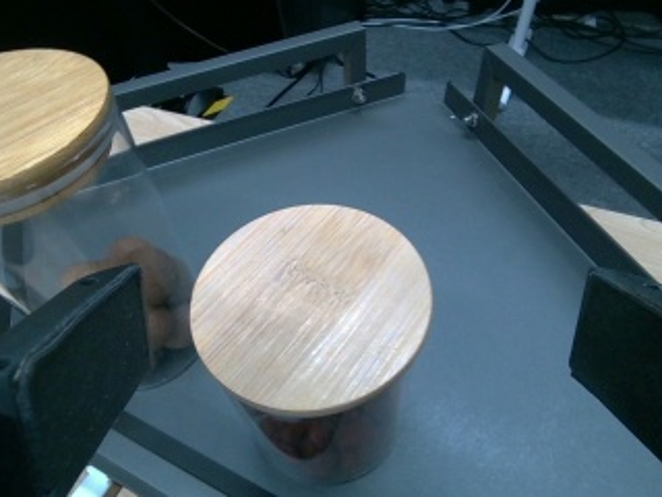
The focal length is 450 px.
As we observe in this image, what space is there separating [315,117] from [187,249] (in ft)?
0.428

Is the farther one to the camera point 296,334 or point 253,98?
point 253,98

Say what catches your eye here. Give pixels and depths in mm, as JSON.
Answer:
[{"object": "short jar", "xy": [311, 311], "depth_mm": 121}]

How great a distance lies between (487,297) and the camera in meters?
0.220

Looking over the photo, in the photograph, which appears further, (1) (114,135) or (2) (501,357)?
(2) (501,357)

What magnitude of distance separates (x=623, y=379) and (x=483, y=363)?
0.400ft

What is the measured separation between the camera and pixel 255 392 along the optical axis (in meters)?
0.108

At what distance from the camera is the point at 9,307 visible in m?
0.229

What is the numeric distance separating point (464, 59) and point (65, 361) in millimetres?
1804

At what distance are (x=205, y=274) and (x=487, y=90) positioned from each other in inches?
8.43

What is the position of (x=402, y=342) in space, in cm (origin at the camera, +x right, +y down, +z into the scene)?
(1.8, 2.4, 11.3)

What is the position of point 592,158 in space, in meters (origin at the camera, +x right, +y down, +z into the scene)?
(0.122, -0.042, 0.211)

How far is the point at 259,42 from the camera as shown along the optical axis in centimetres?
157.8

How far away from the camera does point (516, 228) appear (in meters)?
0.245

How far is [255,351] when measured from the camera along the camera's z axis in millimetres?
115

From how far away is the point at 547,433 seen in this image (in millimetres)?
180

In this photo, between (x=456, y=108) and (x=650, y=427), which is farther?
(x=456, y=108)

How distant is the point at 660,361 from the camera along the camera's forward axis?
0.072 m
